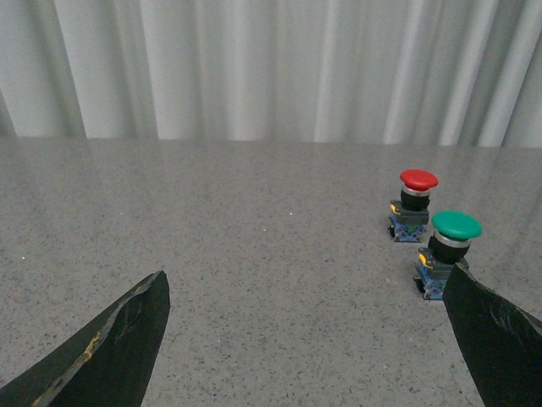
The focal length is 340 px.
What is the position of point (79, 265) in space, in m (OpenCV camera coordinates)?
(-0.193, 0.058, 0.338)

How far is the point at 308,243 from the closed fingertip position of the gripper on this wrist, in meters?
0.276

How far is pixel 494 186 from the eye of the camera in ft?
1.684

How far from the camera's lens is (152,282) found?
8.8 cm

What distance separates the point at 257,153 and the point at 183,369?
45.0 cm

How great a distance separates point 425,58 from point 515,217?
339mm

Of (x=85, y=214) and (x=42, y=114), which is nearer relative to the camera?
(x=85, y=214)

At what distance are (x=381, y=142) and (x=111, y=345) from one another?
68.7cm

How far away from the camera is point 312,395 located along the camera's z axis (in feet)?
0.728

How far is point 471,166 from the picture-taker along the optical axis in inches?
22.95

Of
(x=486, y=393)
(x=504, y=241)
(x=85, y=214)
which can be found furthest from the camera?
(x=85, y=214)

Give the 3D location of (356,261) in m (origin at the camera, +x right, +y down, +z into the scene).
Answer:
(0.089, 0.054, 0.347)

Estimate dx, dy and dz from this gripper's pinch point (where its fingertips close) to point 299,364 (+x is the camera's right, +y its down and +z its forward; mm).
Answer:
(10, 94, 141)

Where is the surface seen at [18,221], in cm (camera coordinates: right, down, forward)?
(-31.1, 1.6, 41.2)

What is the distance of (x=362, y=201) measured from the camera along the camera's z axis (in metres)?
0.464

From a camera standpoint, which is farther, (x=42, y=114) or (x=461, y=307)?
(x=42, y=114)

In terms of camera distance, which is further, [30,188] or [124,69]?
[124,69]

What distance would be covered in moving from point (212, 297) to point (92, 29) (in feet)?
1.849

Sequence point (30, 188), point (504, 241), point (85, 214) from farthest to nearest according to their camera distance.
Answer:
point (30, 188) → point (85, 214) → point (504, 241)

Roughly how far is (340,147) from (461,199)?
0.839 ft

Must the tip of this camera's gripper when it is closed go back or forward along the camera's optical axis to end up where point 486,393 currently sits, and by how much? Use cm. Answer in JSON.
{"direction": "back", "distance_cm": 1.8}

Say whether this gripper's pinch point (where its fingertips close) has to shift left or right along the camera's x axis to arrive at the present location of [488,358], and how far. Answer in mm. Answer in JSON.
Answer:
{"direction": "right", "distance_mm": 43}

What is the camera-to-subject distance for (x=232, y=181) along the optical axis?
1.696 ft

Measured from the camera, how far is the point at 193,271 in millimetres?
332

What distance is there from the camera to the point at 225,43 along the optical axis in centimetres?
60.9

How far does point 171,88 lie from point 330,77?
30.0 centimetres

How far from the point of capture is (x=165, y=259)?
13.75 inches
